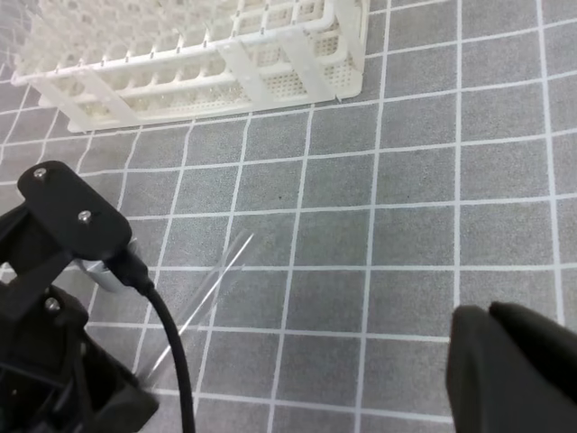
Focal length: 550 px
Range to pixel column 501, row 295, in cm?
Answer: Maybe 28.3 cm.
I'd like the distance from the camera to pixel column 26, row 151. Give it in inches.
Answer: Pixel column 26, row 151 sits about 18.6 in away.
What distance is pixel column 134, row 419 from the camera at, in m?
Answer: Around 0.302 m.
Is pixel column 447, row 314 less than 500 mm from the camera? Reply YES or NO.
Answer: YES
